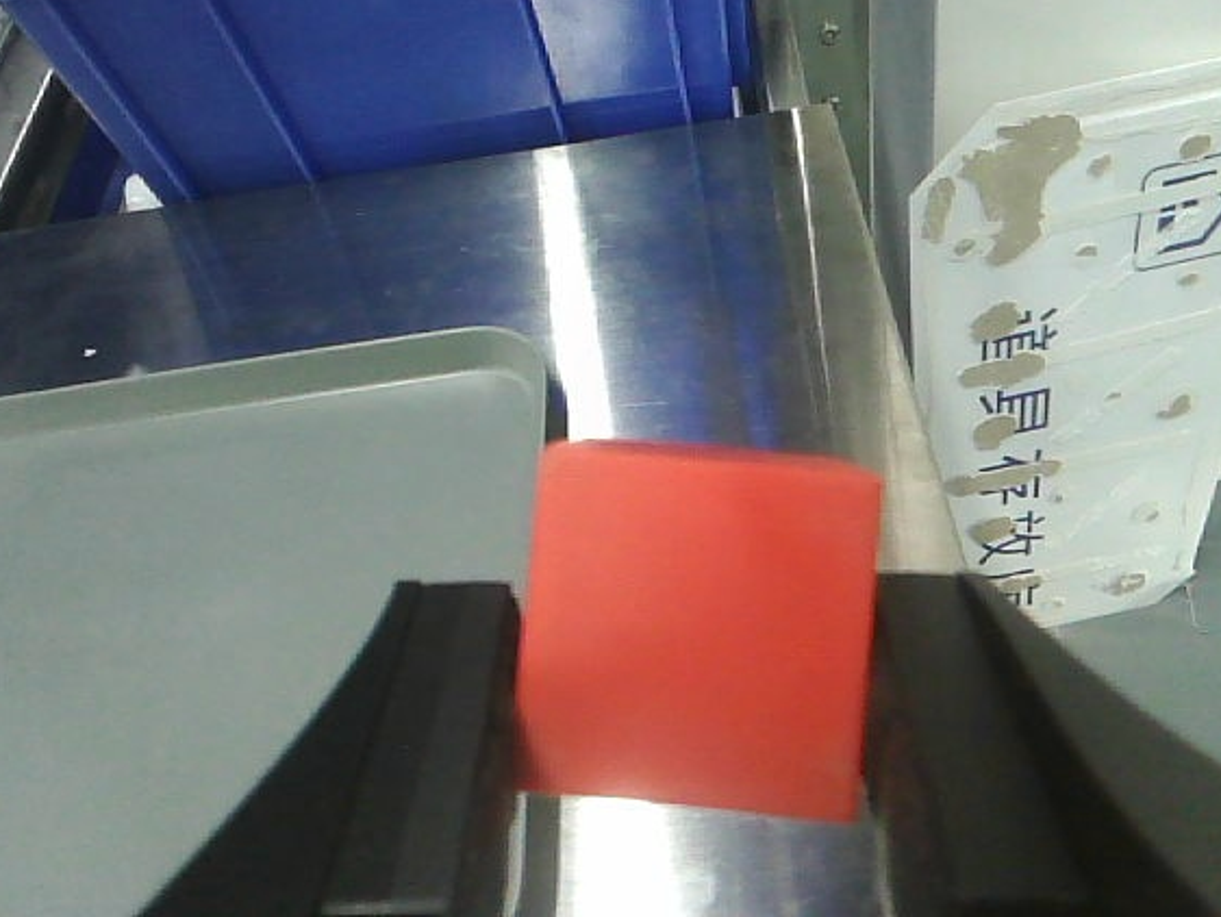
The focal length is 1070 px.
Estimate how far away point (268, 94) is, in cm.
50.6
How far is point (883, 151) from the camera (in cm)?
82.5
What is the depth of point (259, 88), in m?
0.500
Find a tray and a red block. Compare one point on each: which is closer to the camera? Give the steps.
Tray: at (255, 529), depth ≈ 38.3 cm
Red block: at (698, 624), depth ≈ 9.9 cm
Depths: 9.9 < 38.3
Closer: red block
